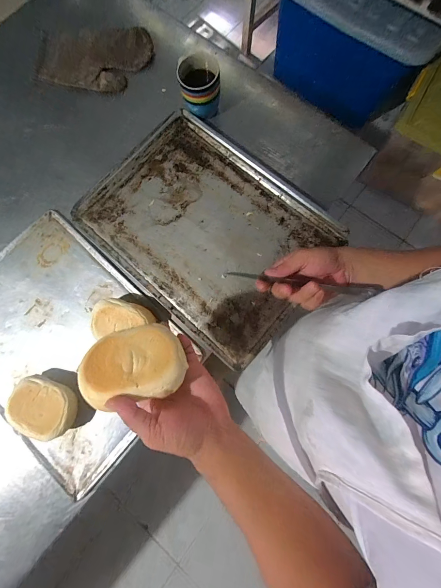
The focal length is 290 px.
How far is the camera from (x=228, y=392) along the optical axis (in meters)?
0.864

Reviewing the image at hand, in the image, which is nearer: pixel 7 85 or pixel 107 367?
pixel 107 367

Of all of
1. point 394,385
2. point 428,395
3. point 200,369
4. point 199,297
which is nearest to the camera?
point 428,395

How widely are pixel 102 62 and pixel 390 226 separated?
1430 mm

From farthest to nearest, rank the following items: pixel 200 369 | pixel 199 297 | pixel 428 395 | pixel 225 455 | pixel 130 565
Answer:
1. pixel 130 565
2. pixel 199 297
3. pixel 200 369
4. pixel 225 455
5. pixel 428 395

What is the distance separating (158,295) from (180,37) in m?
0.681

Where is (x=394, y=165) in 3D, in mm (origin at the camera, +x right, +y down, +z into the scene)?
(734, -563, 1173)

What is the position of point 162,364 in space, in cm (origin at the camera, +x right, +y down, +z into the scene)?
(-6.6, 7.3, 32.6)

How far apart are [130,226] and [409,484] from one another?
1.770 ft

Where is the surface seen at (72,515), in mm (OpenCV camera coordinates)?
(-260, 373, 541)

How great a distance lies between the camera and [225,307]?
54.3 centimetres

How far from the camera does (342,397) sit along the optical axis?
28.7 centimetres

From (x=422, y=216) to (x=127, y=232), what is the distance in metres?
1.426

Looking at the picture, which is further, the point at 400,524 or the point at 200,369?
the point at 200,369

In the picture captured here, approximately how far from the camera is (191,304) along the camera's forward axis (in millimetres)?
546

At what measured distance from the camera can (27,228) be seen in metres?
0.580

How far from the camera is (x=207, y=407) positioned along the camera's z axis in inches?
13.51

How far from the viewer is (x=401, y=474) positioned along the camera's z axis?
0.211 metres

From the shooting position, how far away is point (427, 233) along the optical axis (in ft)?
4.619

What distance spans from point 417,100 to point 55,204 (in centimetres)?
135.1

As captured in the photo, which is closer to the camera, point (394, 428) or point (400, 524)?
point (400, 524)

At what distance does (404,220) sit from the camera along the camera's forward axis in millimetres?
1398

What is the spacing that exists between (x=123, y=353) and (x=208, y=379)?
0.353 ft
